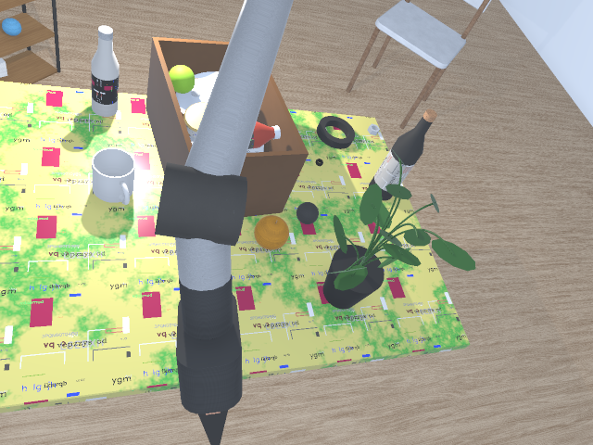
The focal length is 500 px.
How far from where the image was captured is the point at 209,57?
126.6 cm

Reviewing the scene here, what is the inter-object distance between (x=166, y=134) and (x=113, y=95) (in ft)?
0.657

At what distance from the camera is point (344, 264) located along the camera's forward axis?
3.583 ft

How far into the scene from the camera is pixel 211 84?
1.267 meters

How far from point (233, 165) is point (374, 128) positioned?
1237 millimetres

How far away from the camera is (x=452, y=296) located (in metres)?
2.225

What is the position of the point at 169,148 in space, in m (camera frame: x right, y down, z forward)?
(-0.289, -0.168, 1.158)

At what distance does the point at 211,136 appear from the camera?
41.2 centimetres

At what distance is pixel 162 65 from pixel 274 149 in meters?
0.316

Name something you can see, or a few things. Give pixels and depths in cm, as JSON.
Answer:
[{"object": "ball", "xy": [307, 213], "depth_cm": 123.3}, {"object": "mug", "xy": [113, 167], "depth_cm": 117.4}, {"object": "bottle", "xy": [407, 152], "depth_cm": 126.8}]

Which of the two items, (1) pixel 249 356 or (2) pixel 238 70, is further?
(1) pixel 249 356

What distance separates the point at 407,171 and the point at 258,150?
1.313 feet

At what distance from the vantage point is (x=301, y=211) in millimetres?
1238

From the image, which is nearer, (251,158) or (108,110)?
(251,158)

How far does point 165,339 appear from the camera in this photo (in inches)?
39.25

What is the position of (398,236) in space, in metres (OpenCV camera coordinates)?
(0.279, 0.039, 1.348)

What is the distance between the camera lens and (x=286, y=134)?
1173 mm

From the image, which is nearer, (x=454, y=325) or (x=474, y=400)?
(x=454, y=325)
